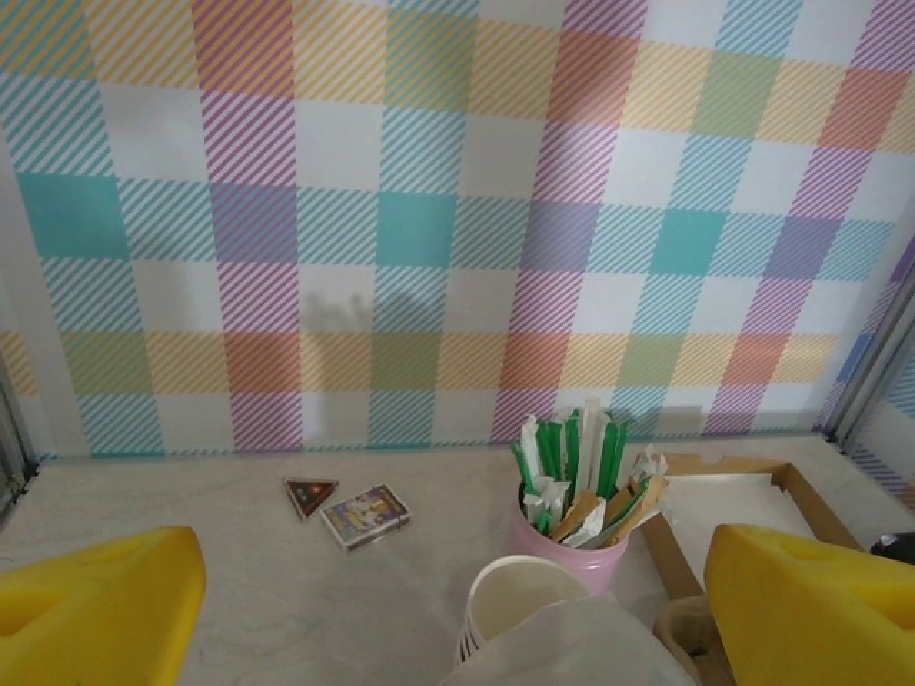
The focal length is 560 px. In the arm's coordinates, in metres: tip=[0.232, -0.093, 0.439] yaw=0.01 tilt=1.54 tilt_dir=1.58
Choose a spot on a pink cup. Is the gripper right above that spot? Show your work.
Pink cup: pixel (592, 565)
Spot straight below the gripper: below the image
Offset right in the image ≈ 0.150 m
Offset up in the image ≈ 0.252 m
Image right, in the arm's axes = (cos(yaw), sin(yaw)) = (cos(0.01), sin(0.01)) = (1.000, 0.010)
Image up, in the arm's axes = (-sin(yaw), cos(yaw)) = (-0.010, 1.000)
Move = offset right × image right + offset up × image up = 0.150 × (1.000, 0.010) + 0.252 × (-0.010, 1.000) = (0.147, 0.254) m
Target = tip + move = (0.232, -0.093) + (0.147, 0.254) = (0.379, 0.161) m
Distance to move = √(0.147² + 0.254²) = 0.293 m
Lined up (within 0.02 m)? 0.293 ≥ 0.02, so no
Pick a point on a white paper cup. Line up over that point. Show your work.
White paper cup: pixel (516, 585)
Spot straight below the gripper: below the image
Offset right in the image ≈ 0.081 m
Offset up in the image ≈ 0.216 m
Image right, in the arm's axes = (cos(yaw), sin(yaw)) = (cos(0.01), sin(0.01)) = (1.000, 0.010)
Image up, in the arm's axes = (-sin(yaw), cos(yaw)) = (-0.010, 1.000)
Move = offset right × image right + offset up × image up = 0.081 × (1.000, 0.010) + 0.216 × (-0.010, 1.000) = (0.079, 0.217) m
Target = tip + move = (0.232, -0.093) + (0.079, 0.217) = (0.311, 0.124) m
Distance to move = √(0.079² + 0.217²) = 0.231 m
Lined up to begin with (within 0.02 m)? 0.231 ≥ 0.02, so no
